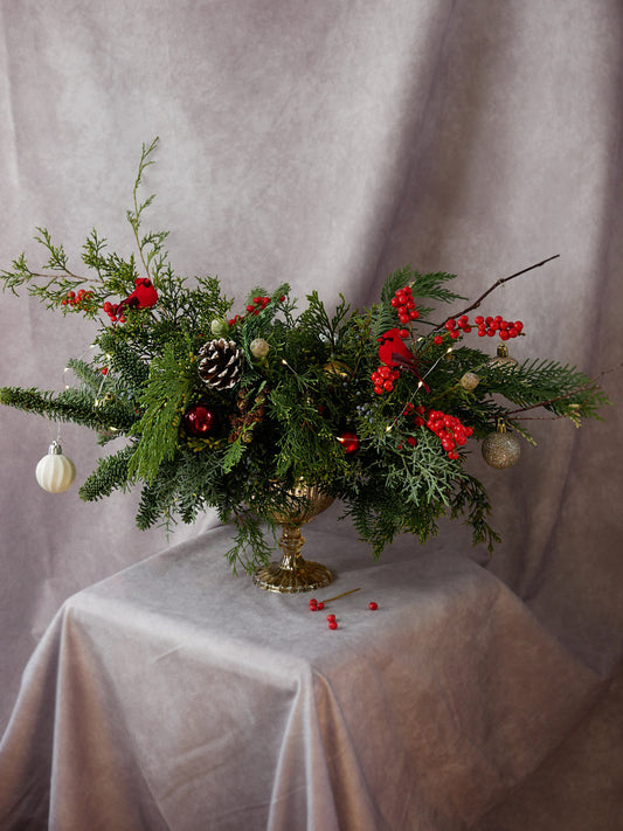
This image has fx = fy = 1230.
The pine cone seen at 220,364 is approximately 6 centimetres in width.
The estimated width of the hanging ornament seen at 55,470 is 5 centimetres.
The longest measurement of the red berry cluster seen at 483,327 is around 10 centimetres.
